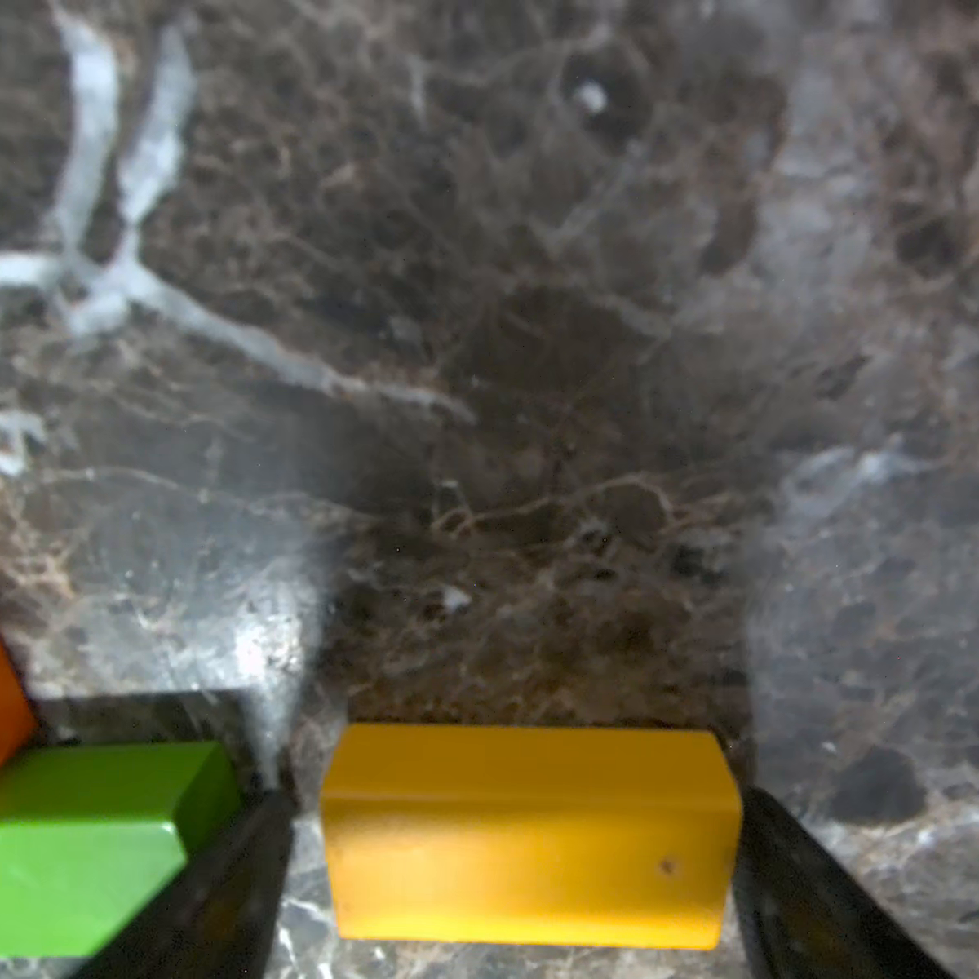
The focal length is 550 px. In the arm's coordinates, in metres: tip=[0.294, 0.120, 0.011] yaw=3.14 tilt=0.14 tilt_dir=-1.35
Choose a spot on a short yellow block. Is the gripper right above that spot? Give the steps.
Short yellow block: at (524, 835)
Going straight down, the gripper lands at: (506, 812)
Error right in the image: about 0.003 m
Error up in the image: about 0.010 m (measured parallel to the ground, though from here the point appears below the landing spot)
Image right, in the arm's axes = (cos(yaw), sin(yaw)) = (cos(3.14), sin(3.14)) = (-1.000, 0.002)
Image up, in the arm's axes = (-sin(yaw), cos(yaw)) = (-0.002, -1.000)
Move = error right * image right + error up * image up = 0.003 * (-1.000, 0.002) + 0.010 * (-0.002, -1.000) = (-0.003, -0.010) m
Target = tip + move = (0.294, 0.120) + (-0.003, -0.010) = (0.291, 0.110) m
Length of the move = sqrt((-0.003)^2 + (-0.010)^2) = 0.010 m
Lined up (within 0.02 m)? 0.010 < 0.02, so yes
